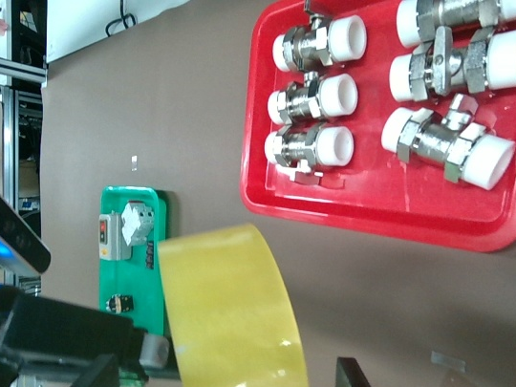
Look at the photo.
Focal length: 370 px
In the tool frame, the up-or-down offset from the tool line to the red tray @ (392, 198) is 68 millimeters up.
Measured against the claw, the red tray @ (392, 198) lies right.
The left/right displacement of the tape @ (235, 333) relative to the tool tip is 2 millimeters to the right.
